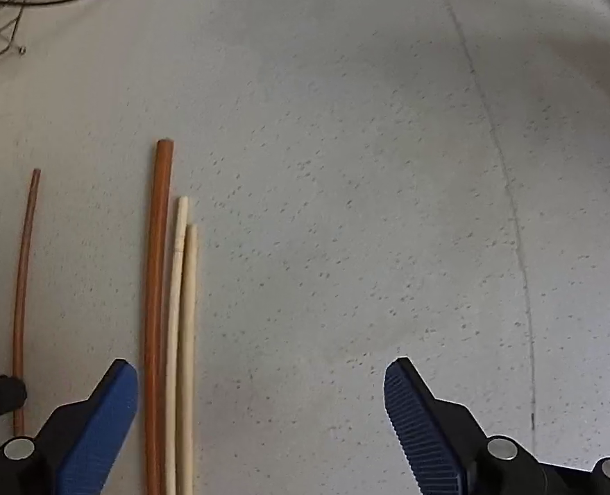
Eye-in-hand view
Along the camera's viewing axis, the thicker brown chopstick at x=156, y=348 is 0.191 m out.
The surface at x=257, y=407 has a depth from the camera of 0.177 m.
The camera sees the surface at x=313, y=478 at a depth of 0.166 m.
